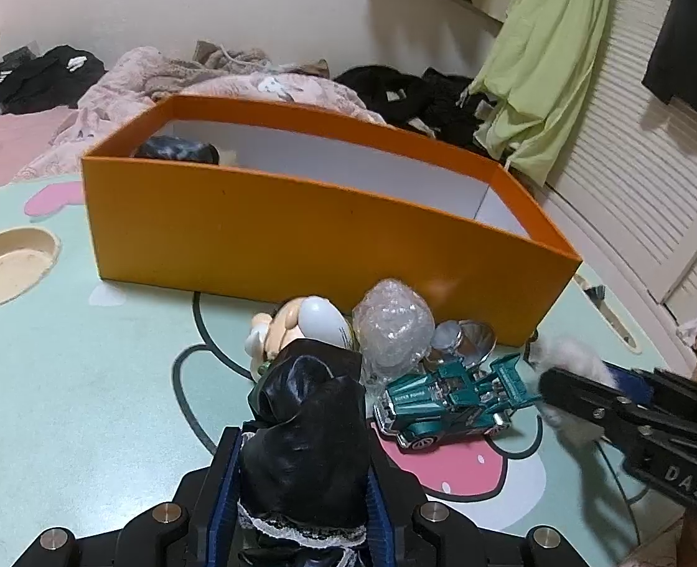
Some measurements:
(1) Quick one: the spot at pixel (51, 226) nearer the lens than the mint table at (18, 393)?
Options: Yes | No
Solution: No
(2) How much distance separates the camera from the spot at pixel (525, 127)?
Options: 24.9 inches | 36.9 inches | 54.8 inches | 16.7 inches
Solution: 36.9 inches
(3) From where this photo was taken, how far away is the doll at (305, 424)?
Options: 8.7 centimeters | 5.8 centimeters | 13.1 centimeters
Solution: 8.7 centimeters
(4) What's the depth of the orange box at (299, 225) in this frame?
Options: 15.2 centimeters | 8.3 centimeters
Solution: 15.2 centimeters
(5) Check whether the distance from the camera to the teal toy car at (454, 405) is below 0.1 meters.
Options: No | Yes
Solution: No
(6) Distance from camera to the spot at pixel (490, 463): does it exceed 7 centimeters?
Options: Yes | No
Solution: Yes
